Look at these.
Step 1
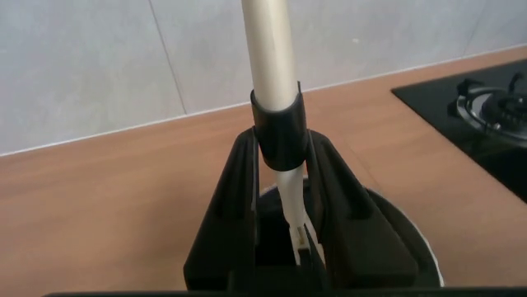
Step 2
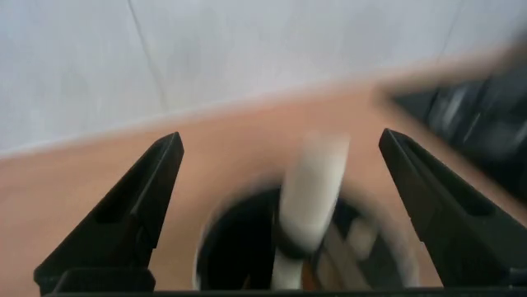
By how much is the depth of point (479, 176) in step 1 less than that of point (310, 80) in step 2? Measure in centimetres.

26.3 cm

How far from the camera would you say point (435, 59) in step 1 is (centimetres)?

approximately 76.3 cm

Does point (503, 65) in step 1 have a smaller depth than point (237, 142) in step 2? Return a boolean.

false

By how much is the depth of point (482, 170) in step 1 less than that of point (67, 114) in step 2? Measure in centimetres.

12.9 cm

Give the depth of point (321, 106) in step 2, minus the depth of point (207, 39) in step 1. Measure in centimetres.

11.4 cm

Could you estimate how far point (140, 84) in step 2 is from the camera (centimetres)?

approximately 60.1 cm

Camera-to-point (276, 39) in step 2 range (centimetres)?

approximately 61.9 cm

